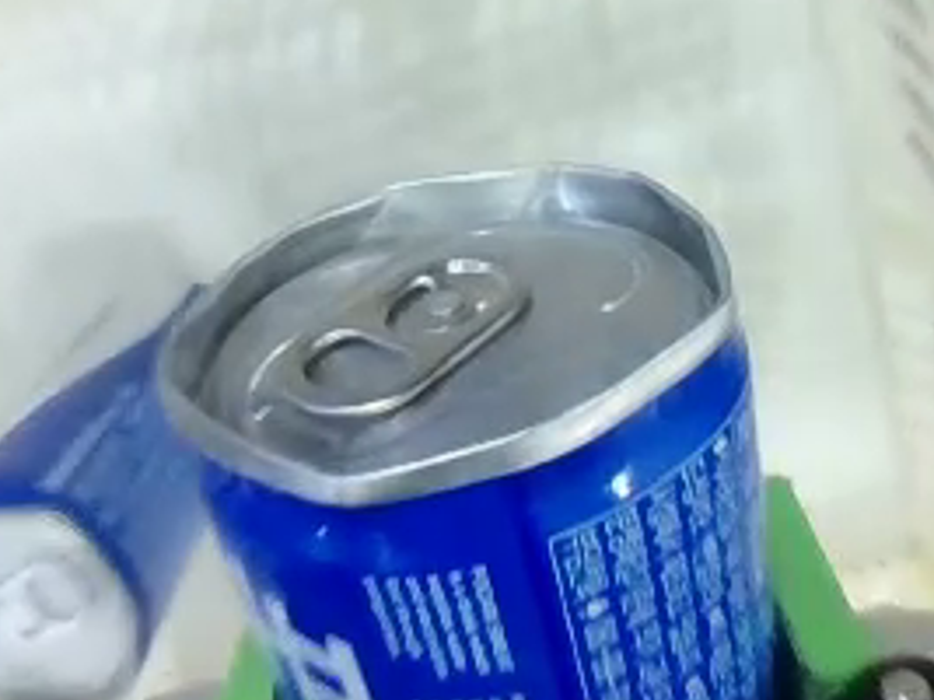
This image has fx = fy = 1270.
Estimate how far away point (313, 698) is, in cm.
10.8
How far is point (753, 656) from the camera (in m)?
0.11
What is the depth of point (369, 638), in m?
0.10
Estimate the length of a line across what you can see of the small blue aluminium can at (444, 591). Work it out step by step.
Physical span ≈ 4.5 cm
Edges: (257, 612), (761, 556)
Span in pixels = sqrt((761 - 257)^2 + (612 - 556)^2) = 507 px
